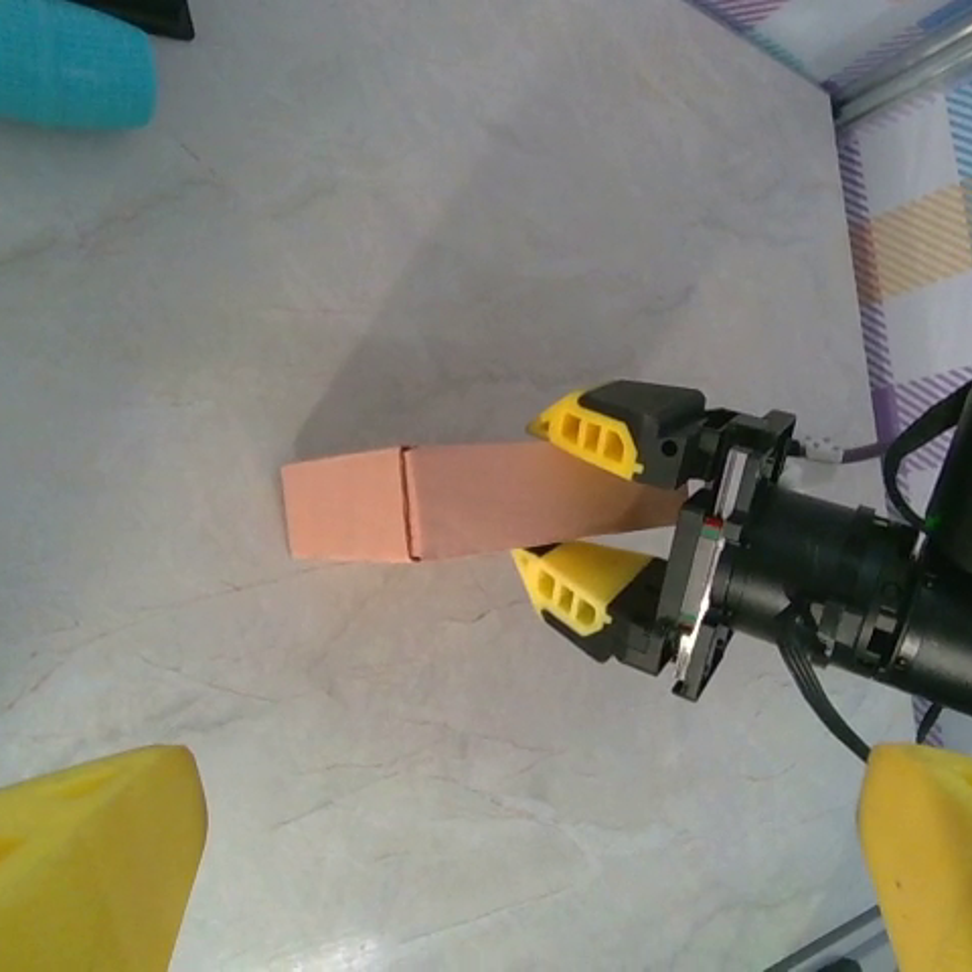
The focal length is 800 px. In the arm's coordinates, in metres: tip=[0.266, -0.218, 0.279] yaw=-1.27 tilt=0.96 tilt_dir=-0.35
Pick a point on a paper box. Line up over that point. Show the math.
Paper box: pixel (434, 505)
Spot straight below the gripper: (56, 731)
Error right in the image ≈ 0.086 m
Error up in the image ≈ 0.076 m
Image right, in the arm's axes = (cos(yaw), sin(yaw)) = (cos(-1.27), sin(-1.27)) = (0.296, -0.955)
Image up, in the arm's axes = (-sin(yaw), cos(yaw)) = (0.955, 0.296)
Move = error right × image right + error up × image up = 0.086 × (0.296, -0.955) + 0.076 × (0.955, 0.296) = (0.098, -0.060) m
New position = tip + move = (0.266, -0.218) + (0.098, -0.060) = (0.364, -0.278) m
Length of the move = √(0.098² + (-0.060)²) = 0.115 m
Lined up to begin with (within 0.02 m)? 0.115 ≥ 0.02, so no
